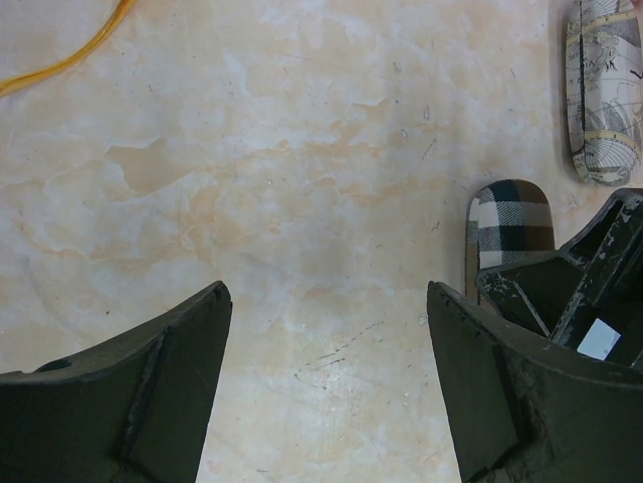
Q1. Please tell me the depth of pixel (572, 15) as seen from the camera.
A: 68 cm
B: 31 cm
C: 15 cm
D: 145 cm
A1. B: 31 cm

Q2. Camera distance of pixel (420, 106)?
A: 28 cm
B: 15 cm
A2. A: 28 cm

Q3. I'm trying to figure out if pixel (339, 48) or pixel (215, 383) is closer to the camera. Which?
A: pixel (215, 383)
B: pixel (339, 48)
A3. A: pixel (215, 383)

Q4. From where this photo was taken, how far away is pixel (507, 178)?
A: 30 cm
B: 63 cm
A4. A: 30 cm

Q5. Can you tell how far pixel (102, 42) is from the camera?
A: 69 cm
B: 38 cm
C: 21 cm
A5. C: 21 cm

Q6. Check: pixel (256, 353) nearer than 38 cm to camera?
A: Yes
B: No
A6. A: Yes

